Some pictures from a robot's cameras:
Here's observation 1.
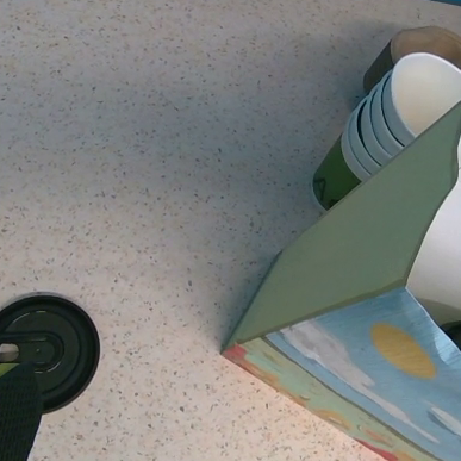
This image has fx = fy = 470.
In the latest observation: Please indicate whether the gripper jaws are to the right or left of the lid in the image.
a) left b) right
b

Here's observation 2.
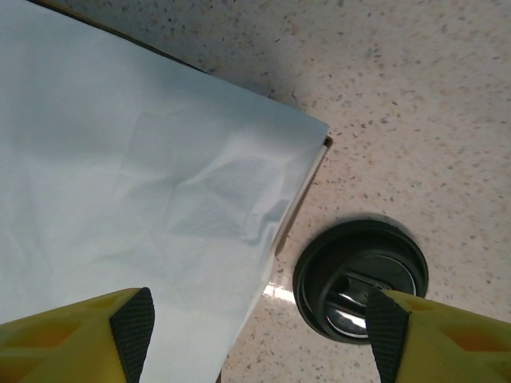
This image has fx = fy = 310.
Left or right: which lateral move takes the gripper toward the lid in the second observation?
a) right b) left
a

